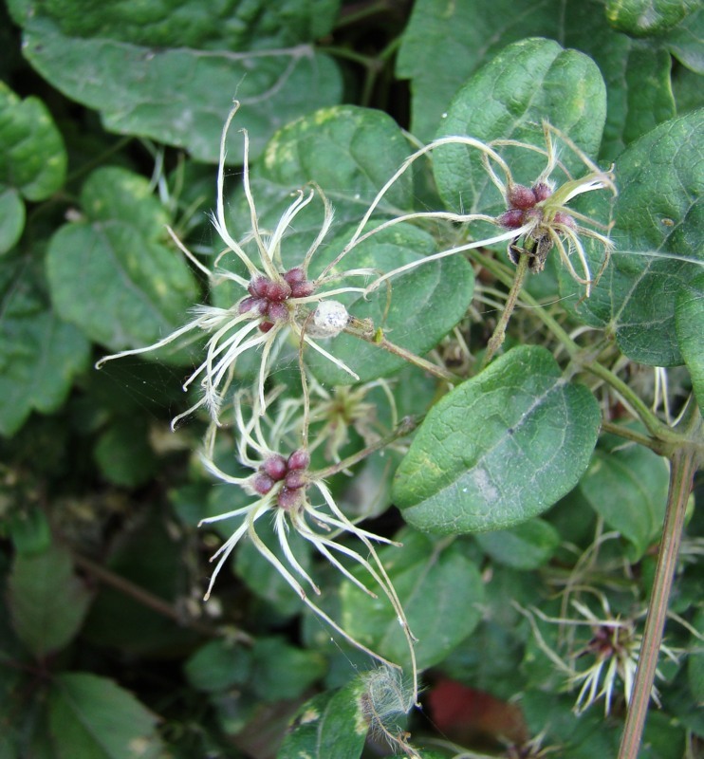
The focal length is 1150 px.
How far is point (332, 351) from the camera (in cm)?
16.6
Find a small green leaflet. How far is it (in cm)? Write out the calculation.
Pixel: (498, 448)
Edge pixels: (405, 518), (582, 385)
Apparent size = √((582 − 405)² + (518 − 385)²) = 221 px
Real size ≈ 3.0 cm
Depth = focal length × real size / apparent size = 1150 × 3.0 / 221 = 15.6 cm
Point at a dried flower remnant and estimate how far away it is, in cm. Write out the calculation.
Pixel: (261, 296)
Edge pixels: (213, 418), (298, 191)
Apparent size = √((298 − 213)² + (418 − 191)²) = 242 px
Real size ≈ 3.2 cm
Depth = focal length × real size / apparent size = 1150 × 3.2 / 242 = 15.2 cm
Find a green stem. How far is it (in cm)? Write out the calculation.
Pixel: (585, 357)
Edge pixels: (475, 252), (676, 442)
Apparent size = √((676 − 475)² + (442 − 252)²) = 277 px
Real size ≈ 3.9 cm
Depth = focal length × real size / apparent size = 1150 × 3.9 / 277 = 16.2 cm
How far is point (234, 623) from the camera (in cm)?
25.1
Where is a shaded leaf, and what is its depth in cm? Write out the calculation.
Pixel: (185, 73)
Edge pixels: (26, 56), (339, 87)
Apparent size = √((339 − 26)² + (87 − 56)²) = 315 px
Real size ≈ 5.9 cm
Depth = focal length × real size / apparent size = 1150 × 5.9 / 315 = 21.5 cm
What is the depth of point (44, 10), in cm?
21.1
